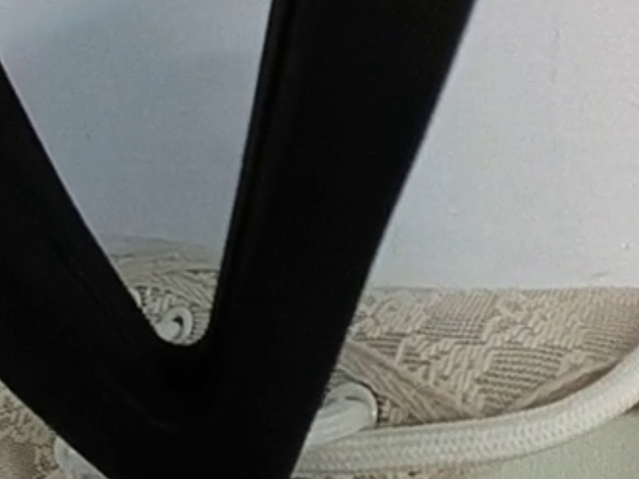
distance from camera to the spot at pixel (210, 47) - 21 cm
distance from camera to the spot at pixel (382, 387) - 9 cm
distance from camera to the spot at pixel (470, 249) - 17 cm
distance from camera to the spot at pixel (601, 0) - 17 cm
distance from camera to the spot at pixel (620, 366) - 8 cm
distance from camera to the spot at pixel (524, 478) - 11 cm
